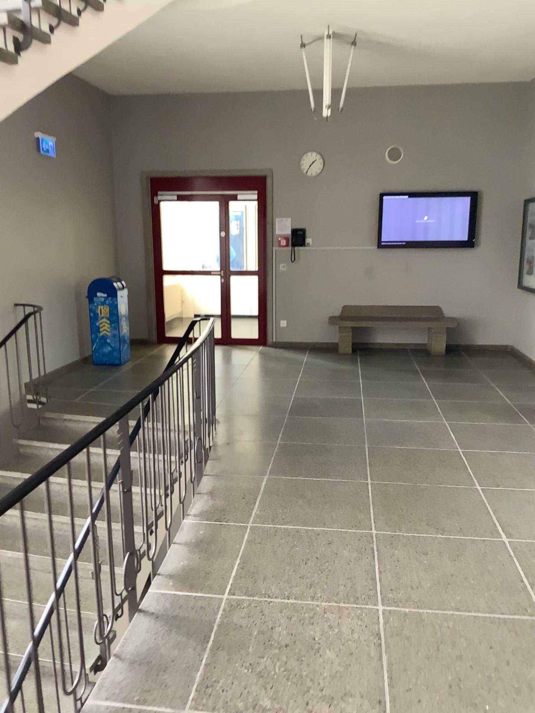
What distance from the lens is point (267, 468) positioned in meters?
4.09

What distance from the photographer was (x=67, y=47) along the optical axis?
329 centimetres

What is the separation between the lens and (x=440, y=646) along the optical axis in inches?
92.0

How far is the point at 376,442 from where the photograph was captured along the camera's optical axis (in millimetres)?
4559

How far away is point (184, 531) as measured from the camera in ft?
10.6

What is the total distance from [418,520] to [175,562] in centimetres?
136

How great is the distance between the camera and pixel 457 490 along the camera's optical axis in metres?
3.73

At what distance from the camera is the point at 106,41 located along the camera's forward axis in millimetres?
3535

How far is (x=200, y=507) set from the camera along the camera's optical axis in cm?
352

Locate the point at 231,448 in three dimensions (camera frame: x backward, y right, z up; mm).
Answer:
(-4453, -263, -747)

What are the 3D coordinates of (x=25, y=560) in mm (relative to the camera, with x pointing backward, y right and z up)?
(-2695, -1093, -957)

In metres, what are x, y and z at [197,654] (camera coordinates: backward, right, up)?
(-2.31, -0.27, -1.19)

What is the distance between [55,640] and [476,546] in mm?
2054

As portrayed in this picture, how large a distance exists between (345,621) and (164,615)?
77 cm

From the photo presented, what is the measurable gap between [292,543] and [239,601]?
56 cm

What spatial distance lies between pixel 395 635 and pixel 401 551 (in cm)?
66

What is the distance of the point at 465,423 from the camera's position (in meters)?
4.98
